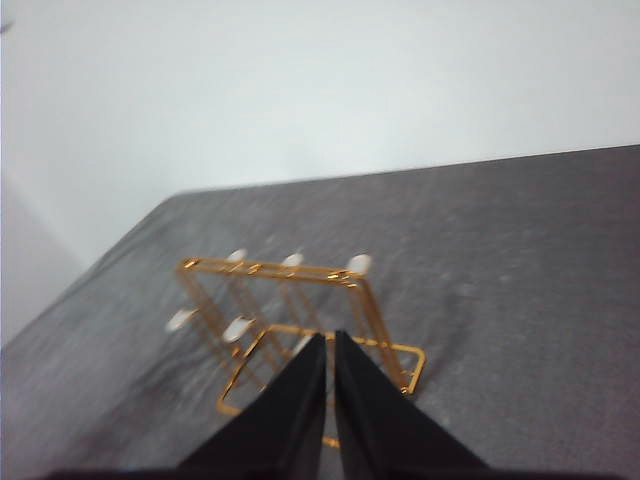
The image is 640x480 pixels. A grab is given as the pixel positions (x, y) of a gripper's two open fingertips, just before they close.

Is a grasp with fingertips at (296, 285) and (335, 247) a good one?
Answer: No

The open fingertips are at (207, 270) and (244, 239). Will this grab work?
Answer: No

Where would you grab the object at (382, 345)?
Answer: [[271, 302], [288, 282]]

